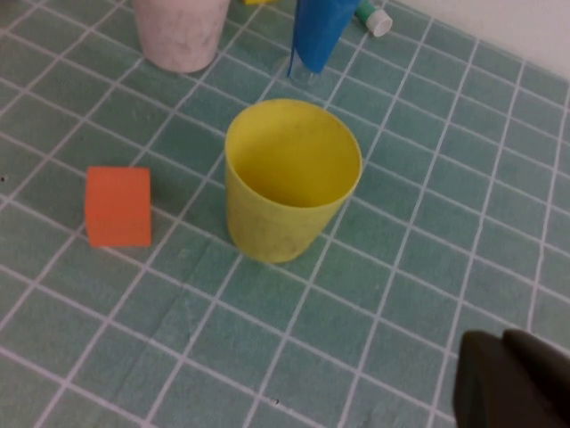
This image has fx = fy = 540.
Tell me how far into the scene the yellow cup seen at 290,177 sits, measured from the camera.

36.6 centimeters.

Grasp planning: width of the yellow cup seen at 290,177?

7.5 centimeters.

